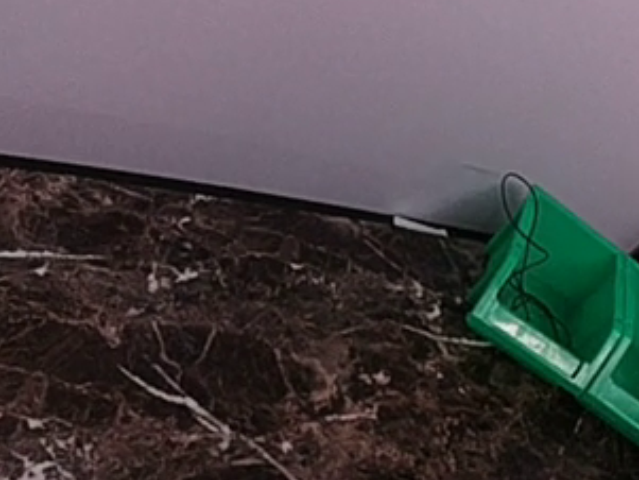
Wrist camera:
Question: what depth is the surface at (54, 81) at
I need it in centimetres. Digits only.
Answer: 50.3

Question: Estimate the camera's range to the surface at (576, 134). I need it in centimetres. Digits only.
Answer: 70.3

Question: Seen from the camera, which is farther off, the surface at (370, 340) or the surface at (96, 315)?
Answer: surface at (370, 340)

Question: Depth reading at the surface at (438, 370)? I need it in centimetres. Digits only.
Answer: 55.6

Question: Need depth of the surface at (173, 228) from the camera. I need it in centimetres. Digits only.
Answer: 53.2

